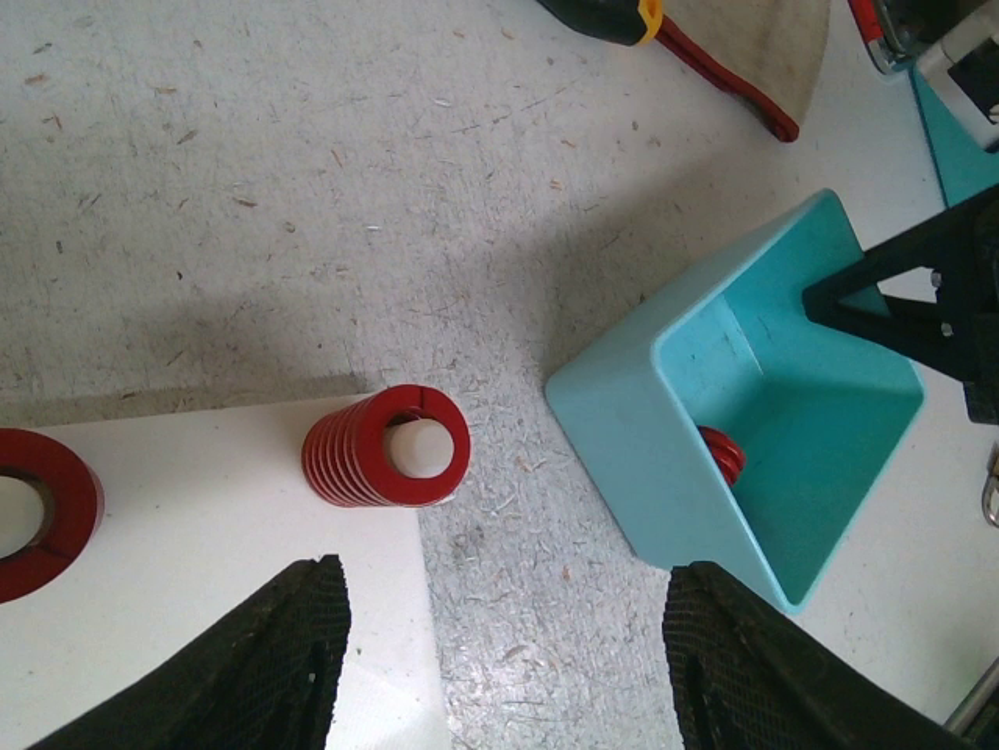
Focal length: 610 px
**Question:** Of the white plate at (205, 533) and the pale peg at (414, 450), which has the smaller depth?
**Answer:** The pale peg is in front.

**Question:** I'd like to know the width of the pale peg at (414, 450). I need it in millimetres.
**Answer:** Maybe 14 mm.

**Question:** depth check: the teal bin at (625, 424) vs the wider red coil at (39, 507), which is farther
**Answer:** The teal bin.

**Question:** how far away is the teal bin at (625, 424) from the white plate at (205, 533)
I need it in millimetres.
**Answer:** Approximately 136 mm.

